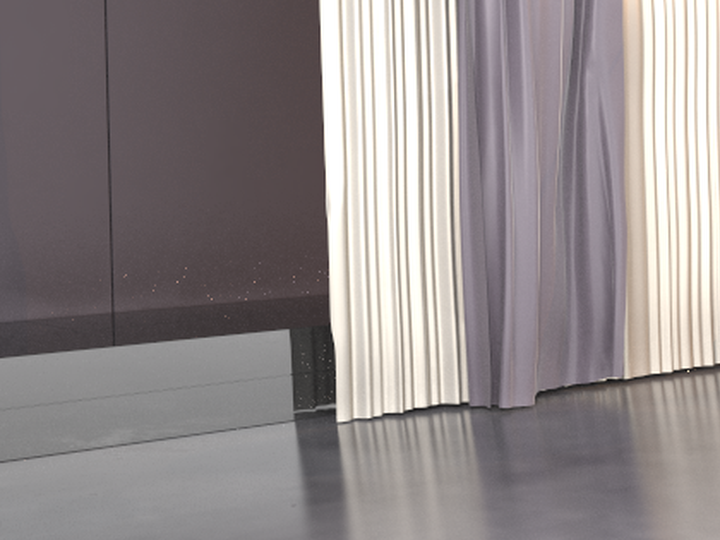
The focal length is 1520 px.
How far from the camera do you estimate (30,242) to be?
5.58 m

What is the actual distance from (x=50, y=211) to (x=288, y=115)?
1.05 m

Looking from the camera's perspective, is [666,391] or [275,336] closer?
[275,336]

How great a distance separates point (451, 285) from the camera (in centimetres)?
512

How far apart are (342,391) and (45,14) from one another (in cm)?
182

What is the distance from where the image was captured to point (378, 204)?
5003 millimetres

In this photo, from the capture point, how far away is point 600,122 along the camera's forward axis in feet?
17.4

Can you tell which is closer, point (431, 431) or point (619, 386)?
point (431, 431)

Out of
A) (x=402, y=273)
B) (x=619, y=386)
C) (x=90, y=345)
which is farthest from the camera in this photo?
(x=619, y=386)

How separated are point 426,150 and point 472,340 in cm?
65

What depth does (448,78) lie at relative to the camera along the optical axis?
5079 mm

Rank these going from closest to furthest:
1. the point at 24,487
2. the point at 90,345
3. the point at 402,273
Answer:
the point at 24,487, the point at 90,345, the point at 402,273

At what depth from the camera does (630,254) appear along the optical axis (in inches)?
219

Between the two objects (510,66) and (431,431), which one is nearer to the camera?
(431,431)

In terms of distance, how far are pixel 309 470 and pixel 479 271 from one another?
3.62ft

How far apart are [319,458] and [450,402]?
2.89ft

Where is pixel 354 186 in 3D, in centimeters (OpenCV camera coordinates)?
(-2, -27, 494)

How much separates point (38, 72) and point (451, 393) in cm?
190

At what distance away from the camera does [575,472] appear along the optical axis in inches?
159

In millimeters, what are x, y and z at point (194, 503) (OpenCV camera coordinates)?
(-407, 574, 3878)

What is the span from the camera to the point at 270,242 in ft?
20.0

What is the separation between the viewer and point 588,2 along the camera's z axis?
17.5 ft

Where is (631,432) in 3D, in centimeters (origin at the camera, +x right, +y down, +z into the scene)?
(82, 49, 457)
